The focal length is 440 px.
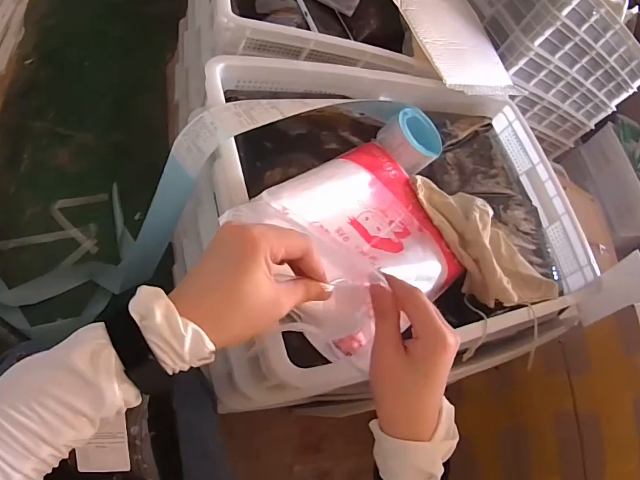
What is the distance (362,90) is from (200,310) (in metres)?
0.48

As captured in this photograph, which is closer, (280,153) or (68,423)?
(68,423)

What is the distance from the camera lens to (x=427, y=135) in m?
0.60

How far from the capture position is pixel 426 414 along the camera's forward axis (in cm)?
30.1

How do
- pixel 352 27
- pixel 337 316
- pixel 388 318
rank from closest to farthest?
pixel 388 318
pixel 337 316
pixel 352 27

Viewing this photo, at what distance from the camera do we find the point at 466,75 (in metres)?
0.74

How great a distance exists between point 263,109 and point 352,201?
145mm

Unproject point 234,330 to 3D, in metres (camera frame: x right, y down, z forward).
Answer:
(-0.052, 0.057, 0.265)

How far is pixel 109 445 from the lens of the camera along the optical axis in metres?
0.33

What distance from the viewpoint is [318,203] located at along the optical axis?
429mm

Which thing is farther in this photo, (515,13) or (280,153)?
(515,13)

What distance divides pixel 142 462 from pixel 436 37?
2.557 ft

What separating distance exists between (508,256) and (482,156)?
209 mm

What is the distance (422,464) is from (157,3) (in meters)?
1.61

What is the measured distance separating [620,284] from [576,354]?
26.0 cm

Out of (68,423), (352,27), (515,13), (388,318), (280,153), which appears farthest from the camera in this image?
(515,13)

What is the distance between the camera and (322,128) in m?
0.57

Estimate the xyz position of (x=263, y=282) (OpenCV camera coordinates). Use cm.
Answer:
(-3.4, 2.6, 27.1)

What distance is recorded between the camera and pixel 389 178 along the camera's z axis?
539mm

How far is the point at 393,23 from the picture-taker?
0.71m

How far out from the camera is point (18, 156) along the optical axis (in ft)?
2.77

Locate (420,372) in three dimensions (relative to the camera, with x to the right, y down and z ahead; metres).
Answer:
(0.071, 0.091, 0.291)
